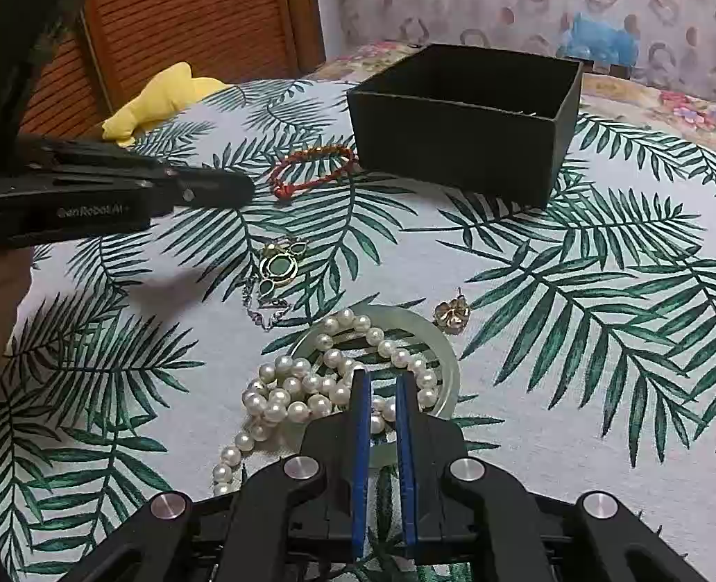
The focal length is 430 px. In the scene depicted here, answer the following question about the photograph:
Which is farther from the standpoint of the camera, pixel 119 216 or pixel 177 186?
pixel 177 186

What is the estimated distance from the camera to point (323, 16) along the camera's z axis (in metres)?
2.11

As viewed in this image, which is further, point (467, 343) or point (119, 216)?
point (467, 343)

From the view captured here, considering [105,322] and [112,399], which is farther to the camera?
[105,322]

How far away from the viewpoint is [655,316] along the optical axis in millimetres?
163

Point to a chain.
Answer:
[278, 267]

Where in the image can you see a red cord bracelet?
(313, 169)

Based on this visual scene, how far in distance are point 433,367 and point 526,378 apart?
0.04 meters

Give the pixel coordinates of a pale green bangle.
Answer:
(448, 360)

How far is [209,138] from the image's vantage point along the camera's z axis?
0.37m

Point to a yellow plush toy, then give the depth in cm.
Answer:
(157,96), 66.1 cm

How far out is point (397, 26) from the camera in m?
1.96

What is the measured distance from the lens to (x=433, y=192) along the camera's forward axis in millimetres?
251

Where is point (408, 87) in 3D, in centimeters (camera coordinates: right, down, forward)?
(3.7, -15.3, 29.6)

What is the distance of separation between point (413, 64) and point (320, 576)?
322mm

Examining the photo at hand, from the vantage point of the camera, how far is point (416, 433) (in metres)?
0.09

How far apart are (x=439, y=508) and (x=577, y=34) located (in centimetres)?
213.3

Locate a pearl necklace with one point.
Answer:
[316, 381]

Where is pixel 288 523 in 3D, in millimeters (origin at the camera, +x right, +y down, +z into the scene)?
(-13, 41, 68)

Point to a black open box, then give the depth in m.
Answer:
(465, 124), 0.214 m

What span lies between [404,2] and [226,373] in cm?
227.6

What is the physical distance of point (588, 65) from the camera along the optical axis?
1463 mm

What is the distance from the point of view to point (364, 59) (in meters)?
1.31
